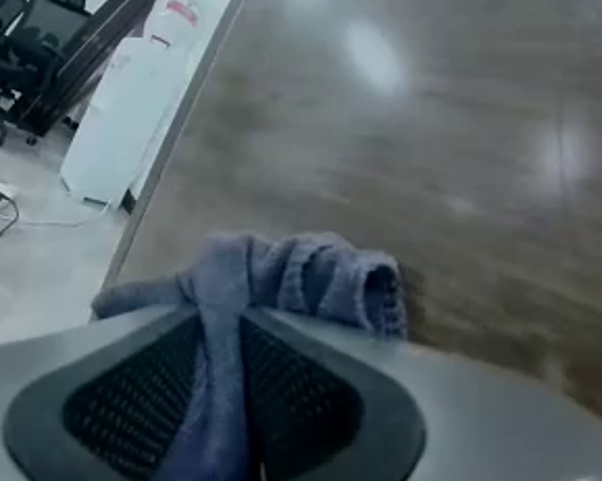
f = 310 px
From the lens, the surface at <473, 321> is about 9 centimetres away.
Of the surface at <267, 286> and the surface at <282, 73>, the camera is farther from the surface at <282, 73>.
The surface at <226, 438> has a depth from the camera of 11 centimetres.
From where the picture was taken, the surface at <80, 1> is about 127 centimetres away.
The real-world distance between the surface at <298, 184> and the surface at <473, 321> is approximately 8 centimetres.
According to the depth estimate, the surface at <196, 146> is 17 centimetres from the camera.
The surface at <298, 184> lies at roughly 13 centimetres from the camera.
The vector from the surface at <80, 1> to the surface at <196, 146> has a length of 224 centimetres.
